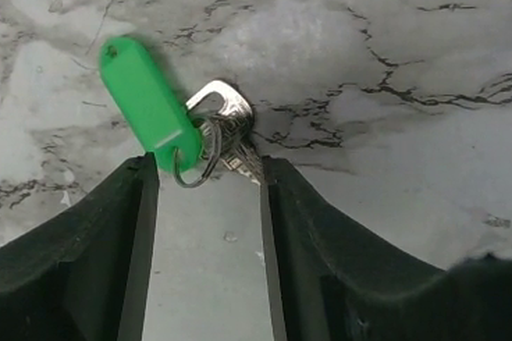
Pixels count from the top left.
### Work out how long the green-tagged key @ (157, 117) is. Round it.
Approx. 5 cm

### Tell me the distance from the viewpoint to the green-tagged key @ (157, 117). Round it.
Approx. 18 cm

